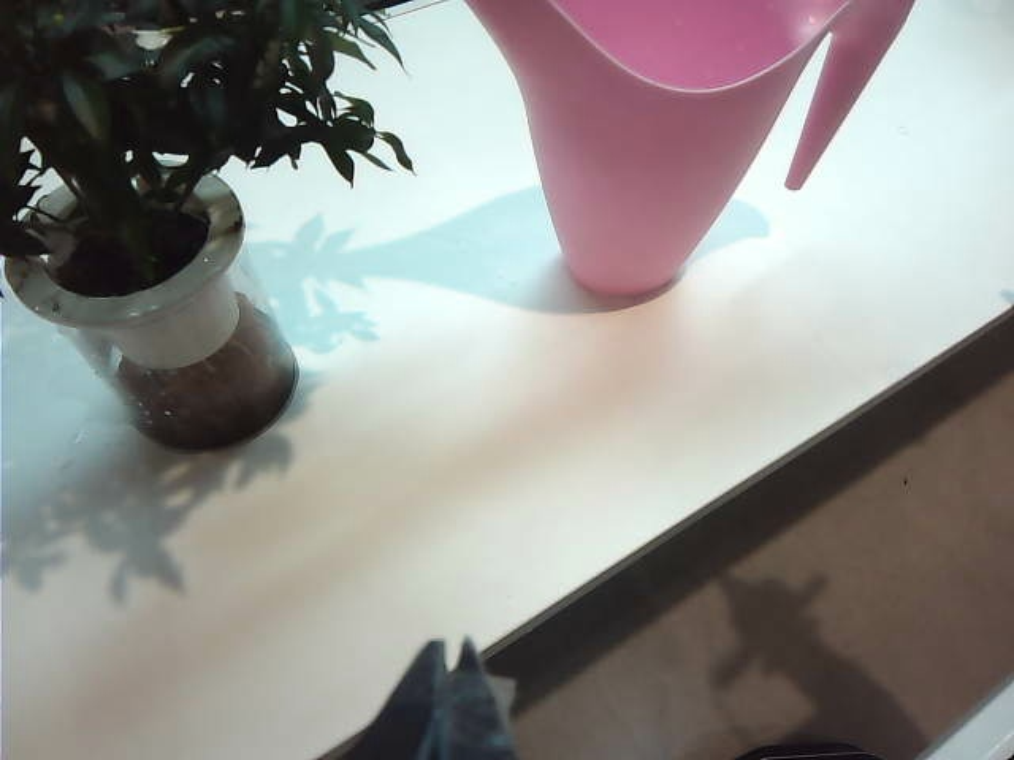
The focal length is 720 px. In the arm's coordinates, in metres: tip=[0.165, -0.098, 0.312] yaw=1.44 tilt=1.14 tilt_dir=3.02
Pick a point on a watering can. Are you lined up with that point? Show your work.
Watering can: pixel (650, 160)
Going straight down, the gripper lands: below the image
Offset right in the image ≈ 0.071 m
Offset up in the image ≈ 0.292 m
Image right, in the arm's axes = (cos(yaw), sin(yaw)) = (cos(1.44), sin(1.44)) = (0.130, 0.991)
Image up, in the arm's axes = (-sin(yaw), cos(yaw)) = (-0.991, 0.130)
Move = offset right × image right + offset up × image up = 0.071 × (0.130, 0.991) + 0.292 × (-0.991, 0.130) = (-0.280, 0.108) m
Goal = tip + move = (0.165, -0.098) + (-0.280, 0.108) = (-0.115, 0.010) m
Length of the move = √((-0.280)² + 0.108²) = 0.300 m
Lined up (within 0.02 m)? 0.300 ≥ 0.02, so no
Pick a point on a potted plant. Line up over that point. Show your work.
Potted plant: pixel (151, 205)
Going straight down, the gripper lands: below the image
Offset right in the image ≈ -0.179 m
Offset up in the image ≈ 0.253 m
Image right, in the arm's axes = (cos(yaw), sin(yaw)) = (cos(1.44), sin(1.44)) = (0.130, 0.991)
Image up, in the arm's axes = (-sin(yaw), cos(yaw)) = (-0.991, 0.130)
Move = offset right × image right + offset up × image up = -0.179 × (0.130, 0.991) + 0.253 × (-0.991, 0.130) = (-0.274, -0.144) m
Goal = tip + move = (0.165, -0.098) + (-0.274, -0.144) = (-0.109, -0.242) m
Length of the move = √((-0.274)² + (-0.144)²) = 0.310 m
Already lined up (within 0.02 m)? 0.310 ≥ 0.02, so no
